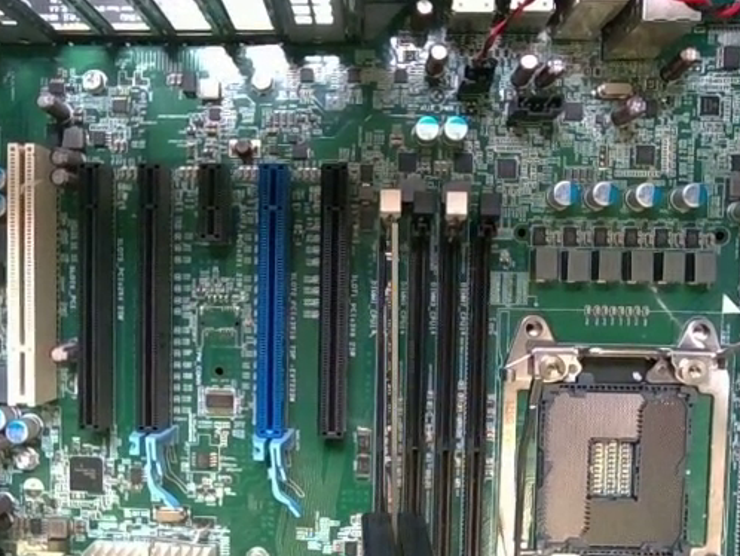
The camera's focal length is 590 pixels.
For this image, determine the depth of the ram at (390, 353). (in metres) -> 0.20m
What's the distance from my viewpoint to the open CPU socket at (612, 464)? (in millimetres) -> 198mm
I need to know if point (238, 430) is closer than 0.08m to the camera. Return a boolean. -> False
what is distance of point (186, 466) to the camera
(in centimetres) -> 20cm
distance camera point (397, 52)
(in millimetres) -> 202mm
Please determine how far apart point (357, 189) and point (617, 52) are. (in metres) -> 0.10m
